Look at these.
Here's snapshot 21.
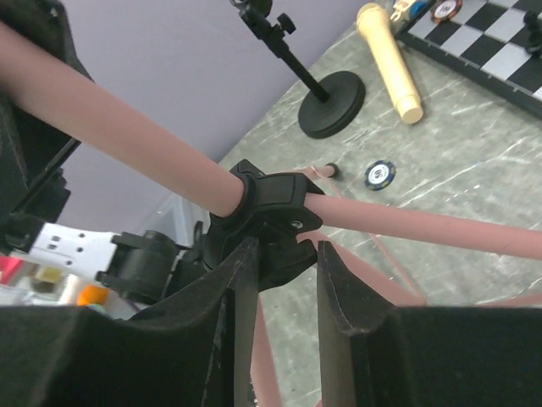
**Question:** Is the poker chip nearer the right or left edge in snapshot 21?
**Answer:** right

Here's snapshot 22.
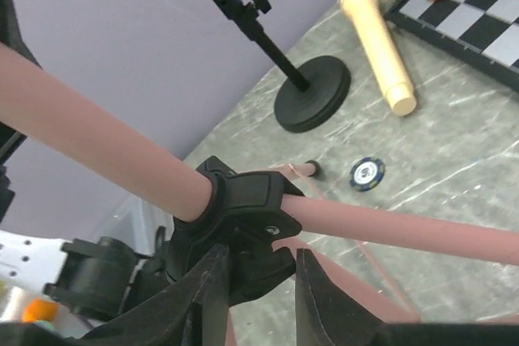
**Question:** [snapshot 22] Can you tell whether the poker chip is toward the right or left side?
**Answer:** right

